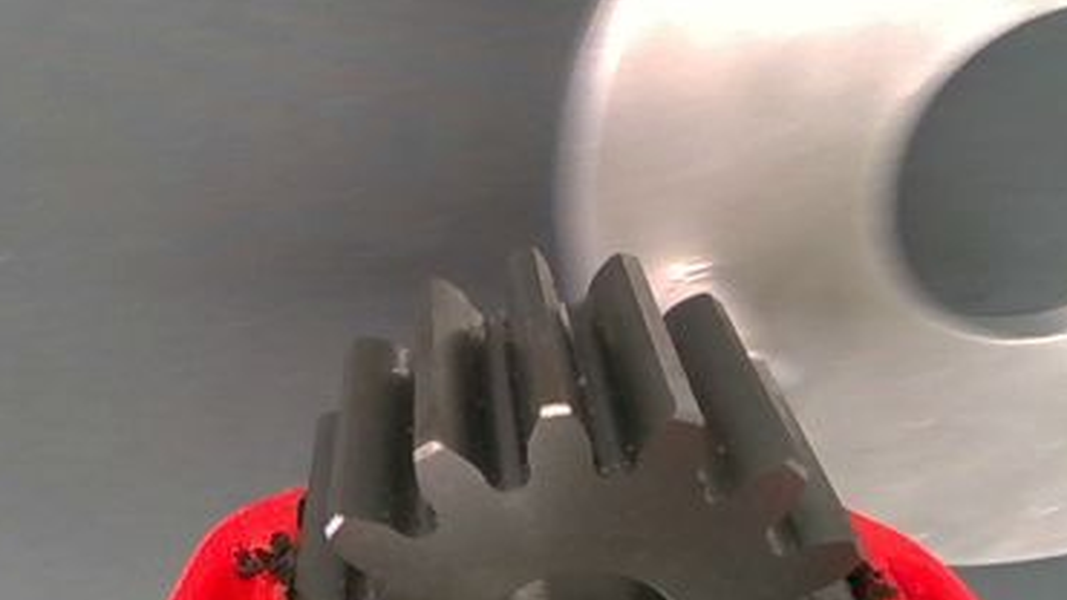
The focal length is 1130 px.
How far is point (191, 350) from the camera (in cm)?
17.7
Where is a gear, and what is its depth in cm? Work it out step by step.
Location: (581, 552)
Edges: (298, 577), (842, 513)
Size in pixels = √((842 - 298)² + (577 - 513)²) = 548 px
True size ≈ 3.8 cm
Depth = focal length × true size / size in pixels = 1130 × 3.8 / 548 = 7.8 cm
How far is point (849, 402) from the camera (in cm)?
17.5
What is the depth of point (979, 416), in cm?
17.6
